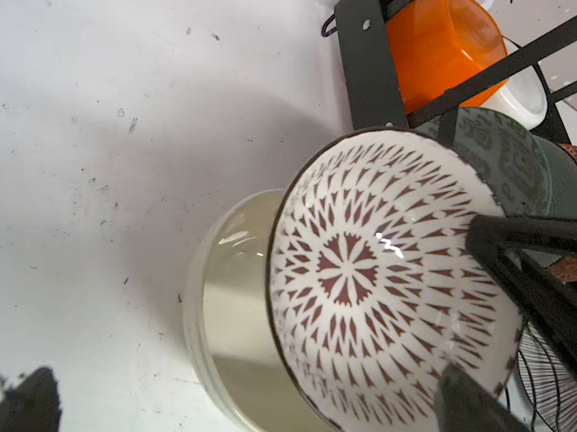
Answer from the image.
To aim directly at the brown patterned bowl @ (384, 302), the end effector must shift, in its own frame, down.
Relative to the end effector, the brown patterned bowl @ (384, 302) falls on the right.
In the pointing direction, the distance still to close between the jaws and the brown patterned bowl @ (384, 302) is 0.080 m.
